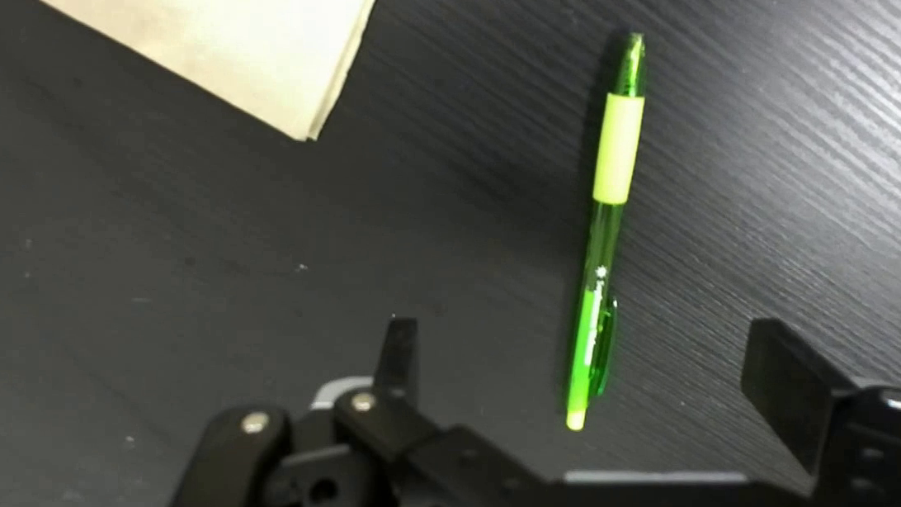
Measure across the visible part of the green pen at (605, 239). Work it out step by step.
Real size ≈ 13.8 cm
Endpoints: (579, 431), (633, 34)
Apparent size = √((633 − 579)² + (431 − 34)²) = 401 px
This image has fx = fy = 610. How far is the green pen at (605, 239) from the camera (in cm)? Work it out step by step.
Distance = focal length × real size ÷ apparent size = 610 × 13.8 ÷ 401 = 21.0 cm
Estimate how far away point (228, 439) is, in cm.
10.2
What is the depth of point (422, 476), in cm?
9.0
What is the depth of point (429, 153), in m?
0.193
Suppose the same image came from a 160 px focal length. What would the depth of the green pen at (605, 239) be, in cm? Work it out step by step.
Distance = focal length × real size ÷ apparent size = 160 × 13.8 ÷ 401 = 5.5 cm
